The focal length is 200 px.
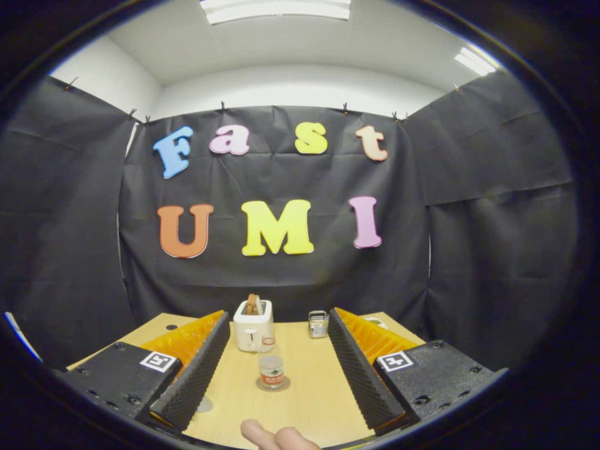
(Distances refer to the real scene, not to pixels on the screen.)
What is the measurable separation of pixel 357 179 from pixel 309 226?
416 millimetres

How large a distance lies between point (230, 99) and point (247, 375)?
1790mm

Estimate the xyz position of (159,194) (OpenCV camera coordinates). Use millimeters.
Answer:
(-791, -213, 959)

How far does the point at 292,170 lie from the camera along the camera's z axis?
106.0cm

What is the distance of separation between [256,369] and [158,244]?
0.875 m

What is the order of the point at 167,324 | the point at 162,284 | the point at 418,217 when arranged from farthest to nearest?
the point at 418,217 → the point at 162,284 → the point at 167,324

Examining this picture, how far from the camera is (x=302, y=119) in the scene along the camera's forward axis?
1.133 metres

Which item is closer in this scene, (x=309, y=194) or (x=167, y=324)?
(x=167, y=324)

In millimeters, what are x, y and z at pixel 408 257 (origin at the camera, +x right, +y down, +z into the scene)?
(627, 202, 1049)

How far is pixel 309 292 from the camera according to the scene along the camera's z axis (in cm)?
94.5

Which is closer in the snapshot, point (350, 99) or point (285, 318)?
point (285, 318)

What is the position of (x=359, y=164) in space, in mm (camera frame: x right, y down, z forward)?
(350, -403, 1106)

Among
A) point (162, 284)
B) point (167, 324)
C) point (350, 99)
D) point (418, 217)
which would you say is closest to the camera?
point (167, 324)

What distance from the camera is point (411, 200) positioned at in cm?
110.9

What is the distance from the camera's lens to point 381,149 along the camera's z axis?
1158 millimetres

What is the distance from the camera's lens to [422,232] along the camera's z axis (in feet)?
3.545

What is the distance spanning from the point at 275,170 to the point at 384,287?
3.031ft

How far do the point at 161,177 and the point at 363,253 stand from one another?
1236mm

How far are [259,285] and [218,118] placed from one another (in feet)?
3.881

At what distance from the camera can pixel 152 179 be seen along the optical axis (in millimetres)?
968

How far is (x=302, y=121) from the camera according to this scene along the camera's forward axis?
3.701ft

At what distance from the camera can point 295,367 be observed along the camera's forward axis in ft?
1.614
